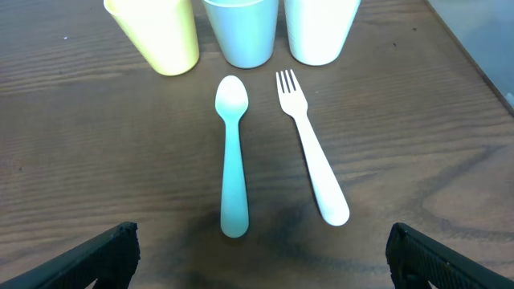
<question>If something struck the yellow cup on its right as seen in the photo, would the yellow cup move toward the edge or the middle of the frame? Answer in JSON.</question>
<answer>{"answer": "the edge"}</answer>
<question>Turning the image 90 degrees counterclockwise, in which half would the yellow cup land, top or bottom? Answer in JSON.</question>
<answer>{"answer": "bottom"}</answer>
